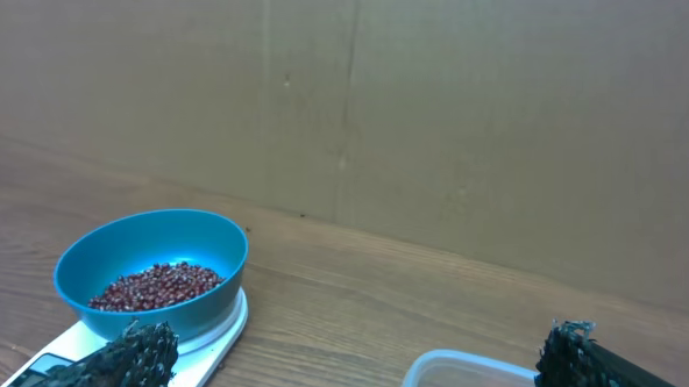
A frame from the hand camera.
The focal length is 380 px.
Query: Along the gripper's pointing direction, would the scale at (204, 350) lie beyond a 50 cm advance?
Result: no
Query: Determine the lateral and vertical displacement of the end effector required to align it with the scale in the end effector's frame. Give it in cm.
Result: left: 15.7 cm / down: 21.1 cm
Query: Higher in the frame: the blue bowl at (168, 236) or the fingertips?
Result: the blue bowl at (168, 236)
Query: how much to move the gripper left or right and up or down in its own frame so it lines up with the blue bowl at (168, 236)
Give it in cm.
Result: left: 23.0 cm / down: 14.3 cm
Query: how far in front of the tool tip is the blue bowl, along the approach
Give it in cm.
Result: ~31.3 cm
